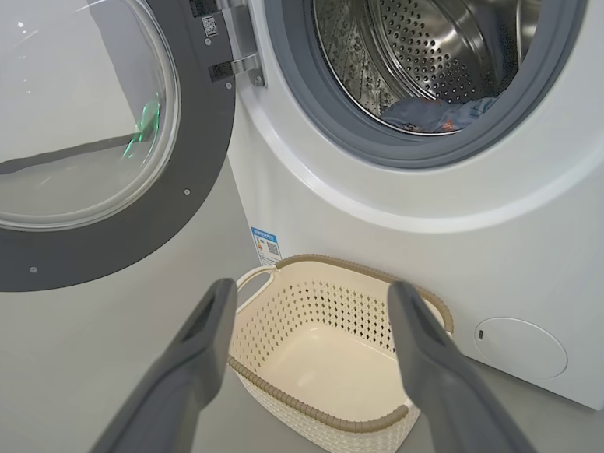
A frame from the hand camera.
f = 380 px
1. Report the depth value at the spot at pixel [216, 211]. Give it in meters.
The estimated depth of the spot at pixel [216, 211] from the camera is 0.988 m.
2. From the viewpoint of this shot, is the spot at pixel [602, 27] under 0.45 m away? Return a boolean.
true
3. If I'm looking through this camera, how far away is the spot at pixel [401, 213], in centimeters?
The estimated depth of the spot at pixel [401, 213] from the camera is 46.4 cm.
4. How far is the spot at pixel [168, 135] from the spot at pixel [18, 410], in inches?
The distance of the spot at pixel [168, 135] from the spot at pixel [18, 410] is about 19.7 in.
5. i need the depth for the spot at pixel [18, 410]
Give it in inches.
Along the camera's viewing axis, the spot at pixel [18, 410] is 22.3 in out.
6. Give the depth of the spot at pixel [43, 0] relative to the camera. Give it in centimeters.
The depth of the spot at pixel [43, 0] is 32.2 cm.
